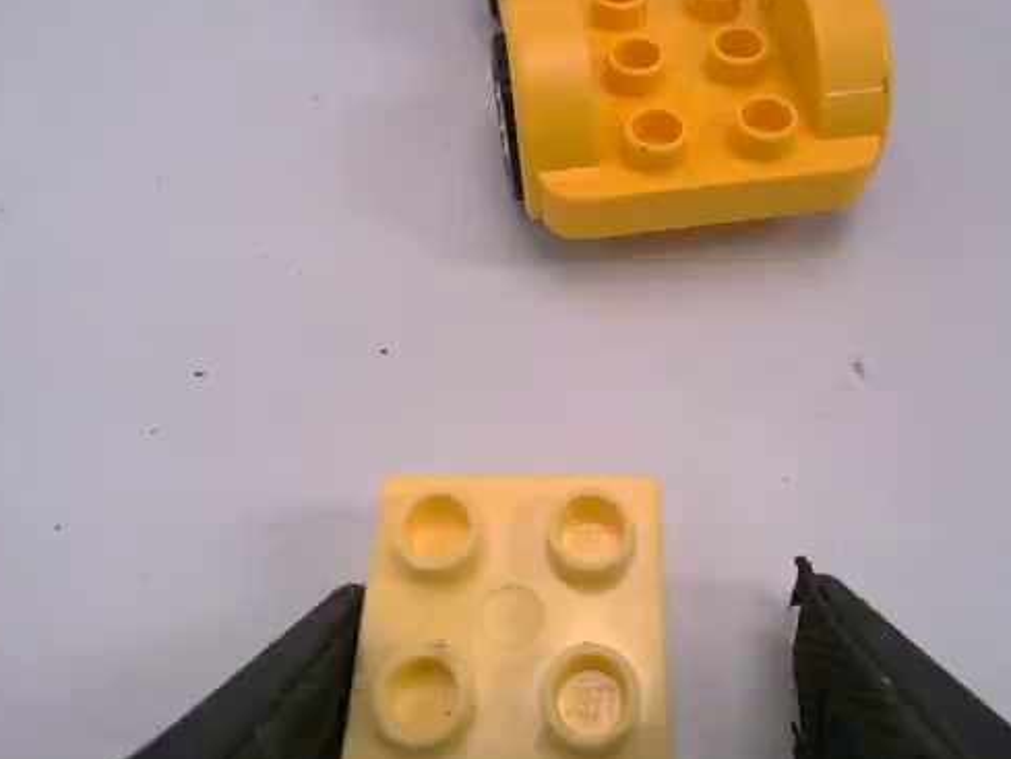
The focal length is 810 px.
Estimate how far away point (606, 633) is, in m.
0.081
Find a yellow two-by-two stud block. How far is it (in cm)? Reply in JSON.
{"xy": [513, 646], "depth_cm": 8.0}
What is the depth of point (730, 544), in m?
0.106
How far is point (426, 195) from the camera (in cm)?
13.9
